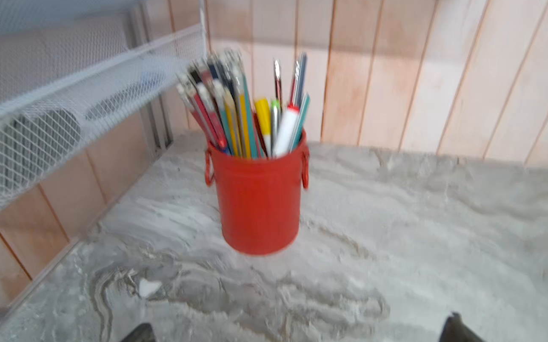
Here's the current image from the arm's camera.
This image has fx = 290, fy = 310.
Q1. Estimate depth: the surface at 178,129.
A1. It's roughly 50.4 centimeters from the lens.

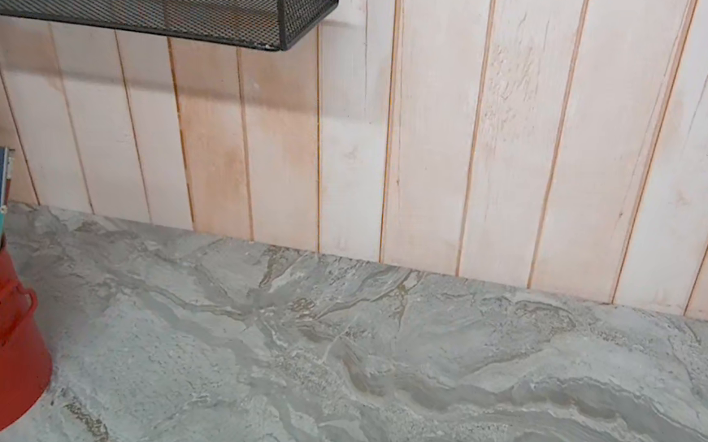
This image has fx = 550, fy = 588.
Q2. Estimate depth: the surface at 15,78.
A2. It's roughly 57.0 centimeters from the lens.

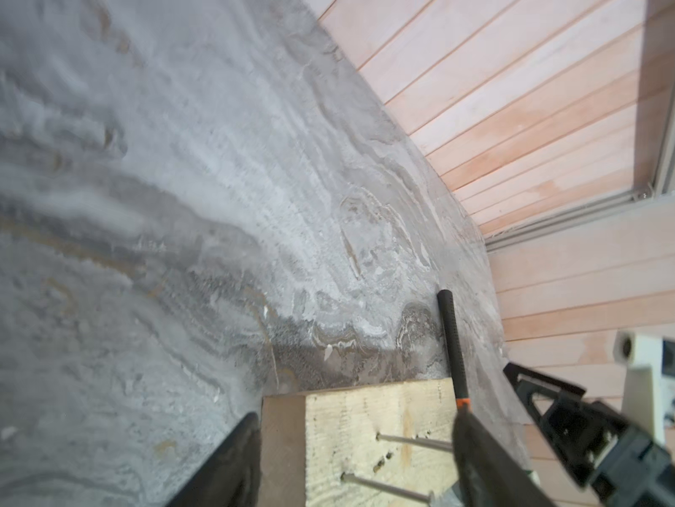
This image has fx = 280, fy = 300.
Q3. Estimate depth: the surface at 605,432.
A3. It's roughly 20.7 centimeters from the lens.

